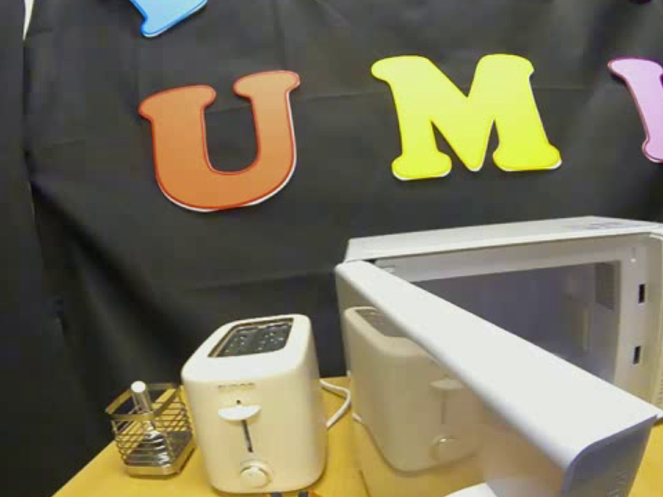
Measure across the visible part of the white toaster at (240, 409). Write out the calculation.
Physical span ≈ 12.0 cm
Opposite edges: (194, 418), (319, 396)
Span in pixels = √((319 - 194)² + (418 - 396)²) = 127 px
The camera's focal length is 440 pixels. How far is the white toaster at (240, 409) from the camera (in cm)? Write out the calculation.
Depth = focal length × physical span / span in pixels = 440 × 12.0 / 127 = 41.6 cm
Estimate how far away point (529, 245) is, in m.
0.345
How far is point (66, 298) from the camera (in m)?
0.775
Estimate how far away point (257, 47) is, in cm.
70.3
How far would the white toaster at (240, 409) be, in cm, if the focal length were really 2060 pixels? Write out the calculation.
Depth = focal length × physical span / span in pixels = 2060 × 12.0 / 127 = 194.6 cm
